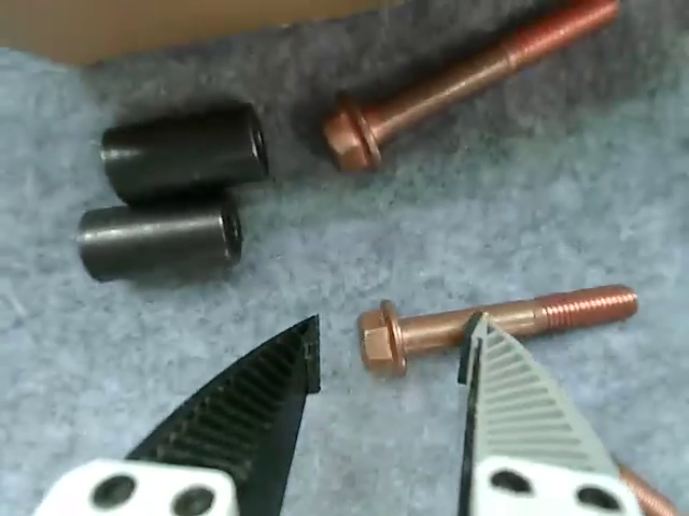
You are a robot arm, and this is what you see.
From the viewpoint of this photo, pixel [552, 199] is 0.114 m away.
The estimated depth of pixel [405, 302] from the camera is 0.121 m.
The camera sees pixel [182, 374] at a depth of 0.125 m.
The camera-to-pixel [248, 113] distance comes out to 0.104 m.
